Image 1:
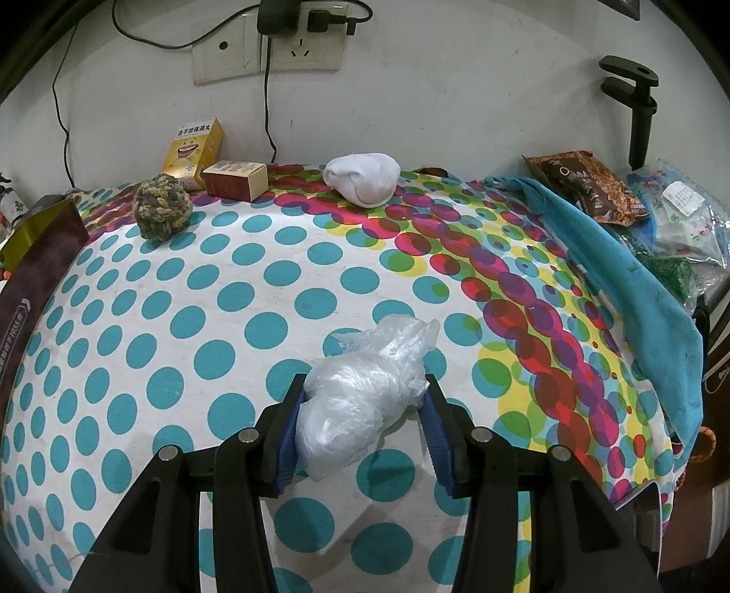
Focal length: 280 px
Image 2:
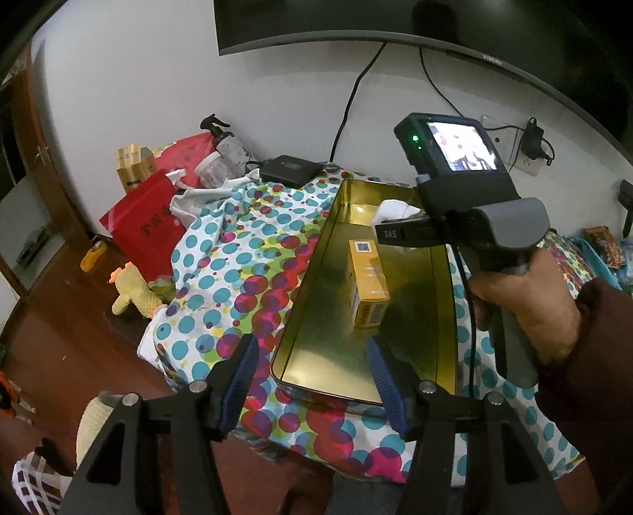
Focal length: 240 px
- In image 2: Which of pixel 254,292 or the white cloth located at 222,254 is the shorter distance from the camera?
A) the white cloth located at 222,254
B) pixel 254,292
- B
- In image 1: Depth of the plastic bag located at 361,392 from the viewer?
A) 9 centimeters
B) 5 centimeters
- A
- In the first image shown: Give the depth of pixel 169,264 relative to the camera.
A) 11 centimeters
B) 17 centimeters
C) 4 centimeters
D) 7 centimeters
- B
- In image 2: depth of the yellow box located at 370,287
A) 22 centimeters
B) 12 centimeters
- A
